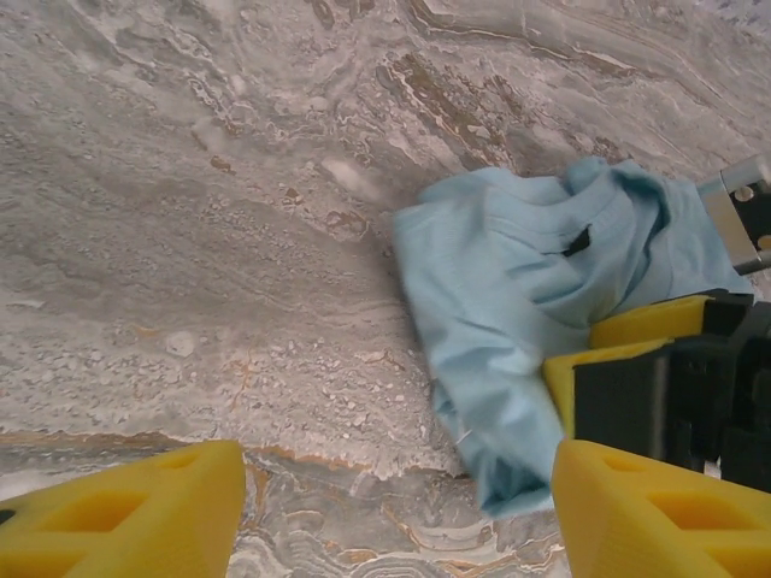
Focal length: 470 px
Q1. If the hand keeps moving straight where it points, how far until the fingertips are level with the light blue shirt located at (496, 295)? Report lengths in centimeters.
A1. 12.9 cm

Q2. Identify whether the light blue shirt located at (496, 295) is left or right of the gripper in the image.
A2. right

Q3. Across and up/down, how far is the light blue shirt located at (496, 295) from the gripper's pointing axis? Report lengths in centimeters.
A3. right by 4.6 cm, then down by 2.6 cm

